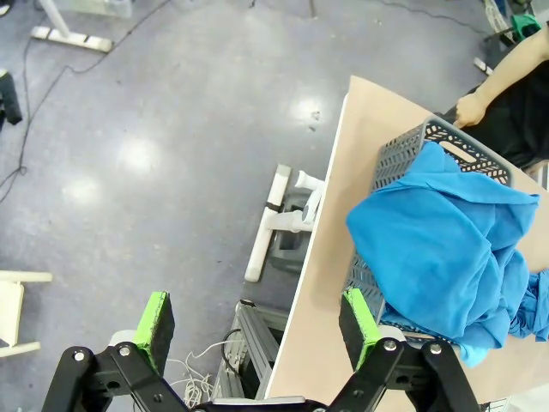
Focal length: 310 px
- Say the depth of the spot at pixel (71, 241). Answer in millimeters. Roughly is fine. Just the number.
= 1123
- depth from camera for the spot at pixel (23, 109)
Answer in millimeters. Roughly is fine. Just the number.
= 1078
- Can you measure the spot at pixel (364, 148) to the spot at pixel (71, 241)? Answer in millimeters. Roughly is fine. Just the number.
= 1222
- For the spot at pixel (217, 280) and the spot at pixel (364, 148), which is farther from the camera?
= spot at pixel (217, 280)
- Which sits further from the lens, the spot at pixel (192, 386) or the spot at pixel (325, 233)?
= spot at pixel (192, 386)
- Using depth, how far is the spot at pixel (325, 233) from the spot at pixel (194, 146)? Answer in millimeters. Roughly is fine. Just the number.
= 948
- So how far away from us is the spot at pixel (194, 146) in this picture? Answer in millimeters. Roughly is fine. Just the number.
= 1260
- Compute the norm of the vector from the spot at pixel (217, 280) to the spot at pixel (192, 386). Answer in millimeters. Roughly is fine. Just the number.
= 527
